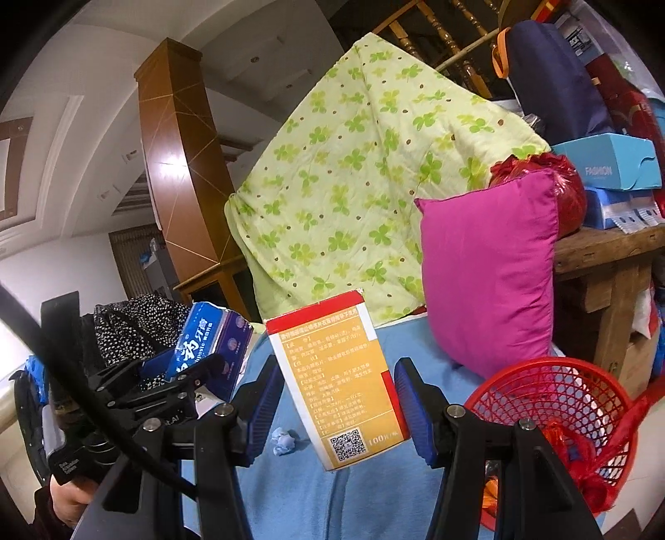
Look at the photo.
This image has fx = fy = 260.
- open gripper how much for the orange medicine box? No need to be exact. Write numbers in words.
- five centimetres
- I'd like the distance from the camera to the pink pillow. No need to be exact. Write numbers in words.
- thirty-three centimetres
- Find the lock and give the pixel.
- no lock visible
